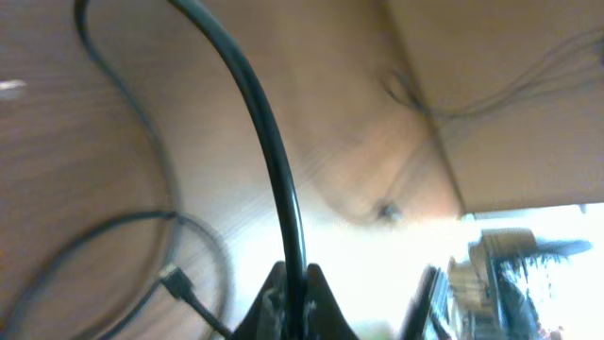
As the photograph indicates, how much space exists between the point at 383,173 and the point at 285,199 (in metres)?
0.516

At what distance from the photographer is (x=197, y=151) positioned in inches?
12.01

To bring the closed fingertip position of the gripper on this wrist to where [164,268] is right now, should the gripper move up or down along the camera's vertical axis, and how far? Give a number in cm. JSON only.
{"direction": "down", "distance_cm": 4.8}

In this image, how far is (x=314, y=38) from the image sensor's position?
515mm

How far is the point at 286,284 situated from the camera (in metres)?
0.077

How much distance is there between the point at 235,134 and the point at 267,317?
0.299m

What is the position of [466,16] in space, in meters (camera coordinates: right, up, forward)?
(0.383, 0.362, 0.711)

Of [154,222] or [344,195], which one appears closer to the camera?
[154,222]

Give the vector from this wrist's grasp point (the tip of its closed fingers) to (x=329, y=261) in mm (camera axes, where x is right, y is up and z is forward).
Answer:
(36, -87, 313)

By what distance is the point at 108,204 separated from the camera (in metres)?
0.237

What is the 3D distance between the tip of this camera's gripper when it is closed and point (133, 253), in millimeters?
201

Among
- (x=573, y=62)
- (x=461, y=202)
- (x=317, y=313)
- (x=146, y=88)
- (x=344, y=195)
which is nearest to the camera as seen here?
(x=317, y=313)

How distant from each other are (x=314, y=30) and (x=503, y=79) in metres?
0.499

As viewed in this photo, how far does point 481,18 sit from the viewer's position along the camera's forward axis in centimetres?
69.7

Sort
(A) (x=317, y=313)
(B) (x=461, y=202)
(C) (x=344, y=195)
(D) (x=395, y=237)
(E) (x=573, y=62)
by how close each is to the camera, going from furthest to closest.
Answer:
(B) (x=461, y=202), (E) (x=573, y=62), (D) (x=395, y=237), (C) (x=344, y=195), (A) (x=317, y=313)

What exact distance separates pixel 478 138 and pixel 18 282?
2.949 ft

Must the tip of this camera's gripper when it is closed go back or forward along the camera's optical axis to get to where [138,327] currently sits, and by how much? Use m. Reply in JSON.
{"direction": "forward", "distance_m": 0.137}

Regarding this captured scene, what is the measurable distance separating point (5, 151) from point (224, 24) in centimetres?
25.8

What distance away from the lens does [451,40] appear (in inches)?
29.43

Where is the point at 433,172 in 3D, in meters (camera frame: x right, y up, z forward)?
(0.329, -0.004, 0.774)

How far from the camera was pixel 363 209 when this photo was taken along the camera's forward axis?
19.64 inches

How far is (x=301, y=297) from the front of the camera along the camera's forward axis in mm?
76

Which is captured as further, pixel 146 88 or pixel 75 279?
pixel 146 88

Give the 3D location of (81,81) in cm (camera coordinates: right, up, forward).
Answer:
(-17.8, 7.2, 24.4)

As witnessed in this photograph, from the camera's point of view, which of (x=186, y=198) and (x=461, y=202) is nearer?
(x=186, y=198)

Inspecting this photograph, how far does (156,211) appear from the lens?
0.262m

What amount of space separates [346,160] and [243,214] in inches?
8.83
